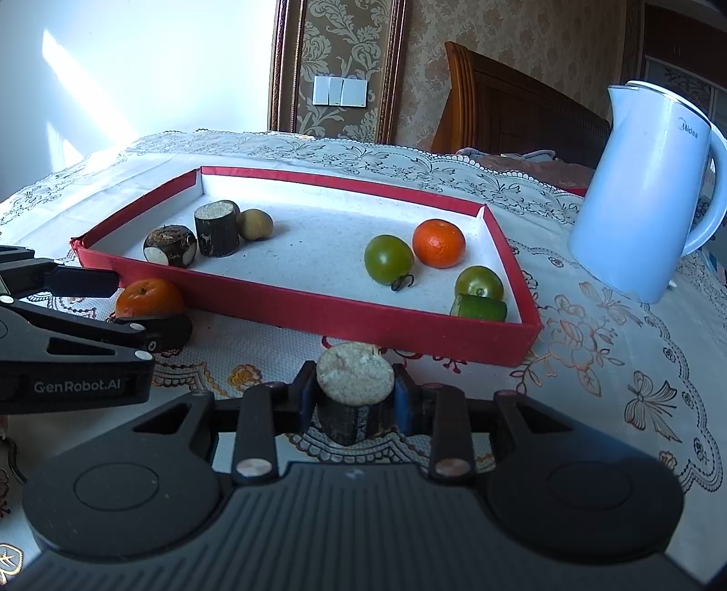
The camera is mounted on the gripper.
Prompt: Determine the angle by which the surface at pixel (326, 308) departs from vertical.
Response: Approximately 10 deg.

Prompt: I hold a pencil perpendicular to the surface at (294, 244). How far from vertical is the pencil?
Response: Approximately 1 deg.

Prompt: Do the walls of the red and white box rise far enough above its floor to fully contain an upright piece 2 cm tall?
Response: Yep.

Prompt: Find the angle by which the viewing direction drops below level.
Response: Approximately 37 deg.

